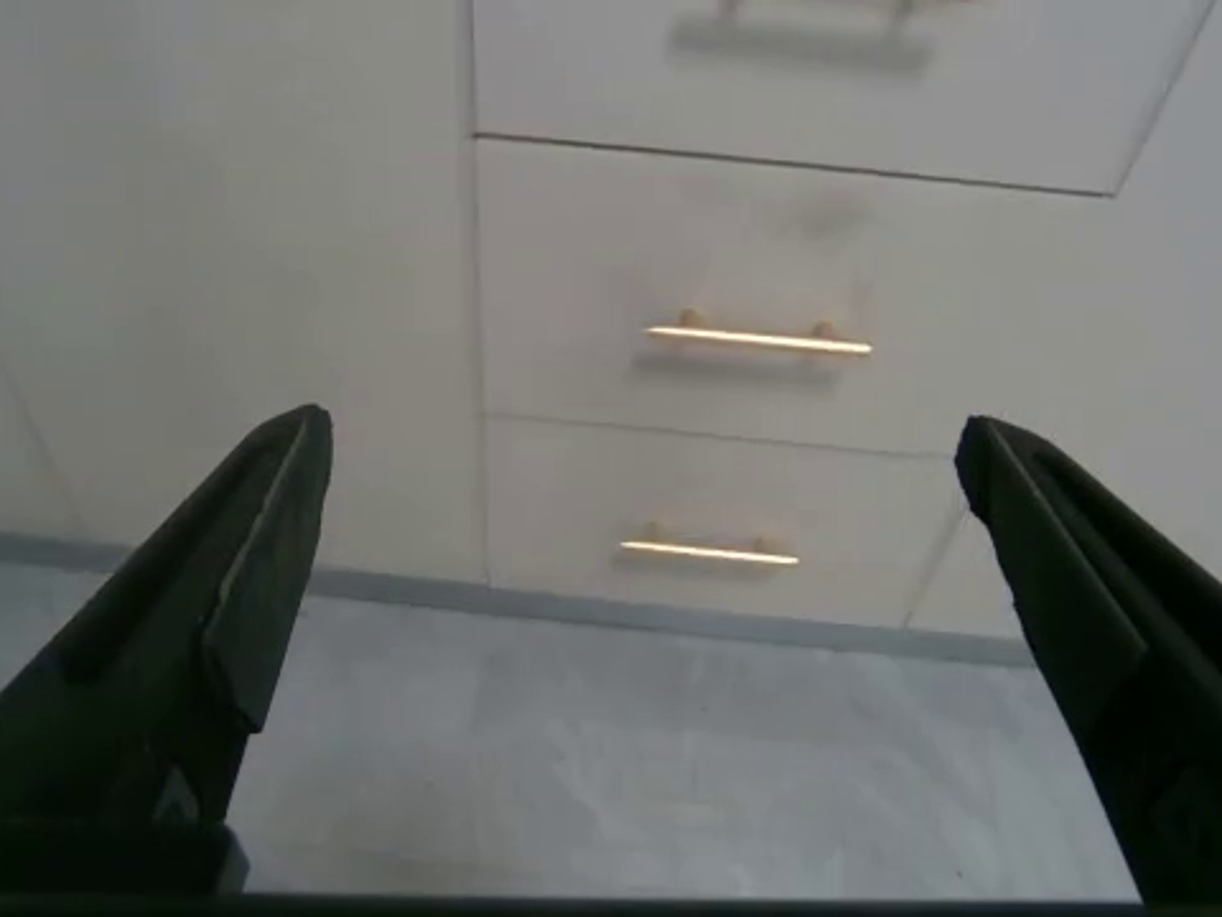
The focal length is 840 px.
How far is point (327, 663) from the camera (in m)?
0.800
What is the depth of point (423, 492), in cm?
73.8
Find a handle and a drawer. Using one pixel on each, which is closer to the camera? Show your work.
Handle: at (823, 342), depth ≈ 59.3 cm
Drawer: at (838, 510), depth ≈ 71.5 cm
Compare the depths: 59.3 < 71.5
Closer: handle
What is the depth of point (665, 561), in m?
0.802
